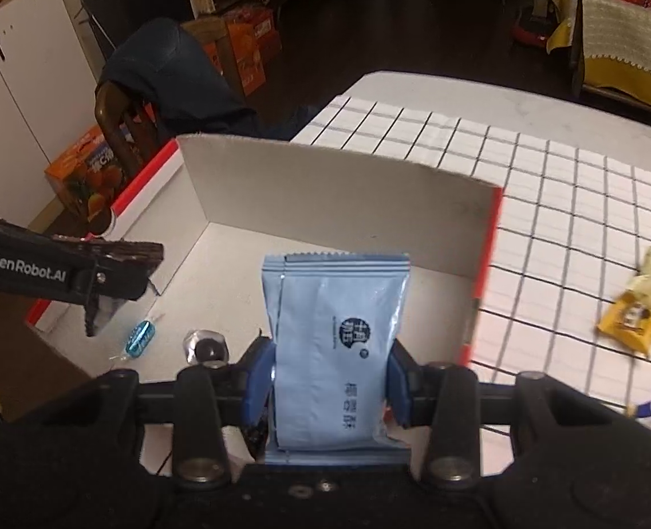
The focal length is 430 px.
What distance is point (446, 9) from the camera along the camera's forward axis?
8.440ft

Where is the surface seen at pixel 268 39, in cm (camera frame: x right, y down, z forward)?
(-32.9, -129.0, 220.4)

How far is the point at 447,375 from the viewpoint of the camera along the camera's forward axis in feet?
0.309

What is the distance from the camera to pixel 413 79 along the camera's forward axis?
567mm

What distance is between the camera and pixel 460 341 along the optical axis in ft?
1.024

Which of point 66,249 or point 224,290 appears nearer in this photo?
point 66,249

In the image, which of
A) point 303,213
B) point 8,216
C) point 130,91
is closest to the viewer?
point 303,213

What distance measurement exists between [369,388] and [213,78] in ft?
2.848

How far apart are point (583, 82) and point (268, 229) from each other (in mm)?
1883

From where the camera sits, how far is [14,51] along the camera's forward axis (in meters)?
1.214

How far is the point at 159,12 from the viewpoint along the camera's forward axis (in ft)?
5.860

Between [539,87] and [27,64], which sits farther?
[539,87]

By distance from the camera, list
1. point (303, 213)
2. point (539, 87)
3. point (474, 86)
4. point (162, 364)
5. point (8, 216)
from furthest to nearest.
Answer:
1. point (539, 87)
2. point (8, 216)
3. point (474, 86)
4. point (303, 213)
5. point (162, 364)

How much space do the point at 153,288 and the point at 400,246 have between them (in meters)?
0.224

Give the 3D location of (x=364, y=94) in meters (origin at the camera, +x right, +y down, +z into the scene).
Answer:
(0.054, -0.235, 0.556)

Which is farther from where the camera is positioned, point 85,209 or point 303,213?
point 85,209

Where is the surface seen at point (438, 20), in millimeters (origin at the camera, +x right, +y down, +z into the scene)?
(750, -1609, 2431)

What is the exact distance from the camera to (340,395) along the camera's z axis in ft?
0.432

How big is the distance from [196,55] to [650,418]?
0.949 m

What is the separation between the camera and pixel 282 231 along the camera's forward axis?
15.55 inches

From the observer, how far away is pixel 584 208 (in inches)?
14.89

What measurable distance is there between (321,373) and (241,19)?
2431mm

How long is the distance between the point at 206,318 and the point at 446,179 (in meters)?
0.227
